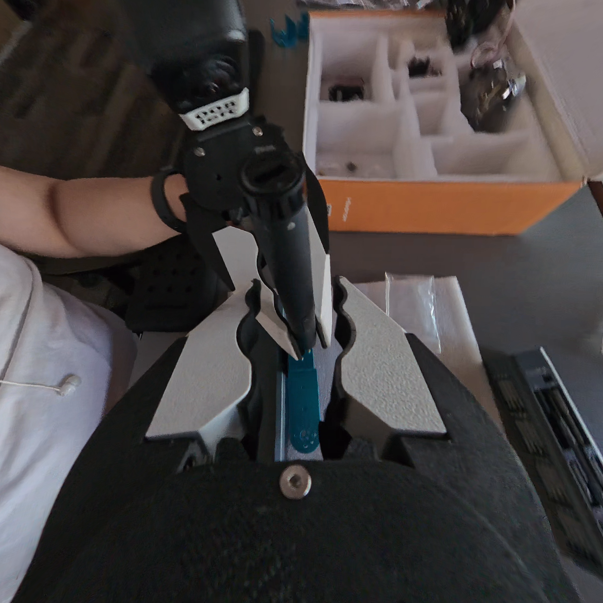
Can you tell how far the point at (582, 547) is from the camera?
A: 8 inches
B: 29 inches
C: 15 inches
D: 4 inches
A
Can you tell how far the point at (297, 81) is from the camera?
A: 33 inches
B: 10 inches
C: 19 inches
C
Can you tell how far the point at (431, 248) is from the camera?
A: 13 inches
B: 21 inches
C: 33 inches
A
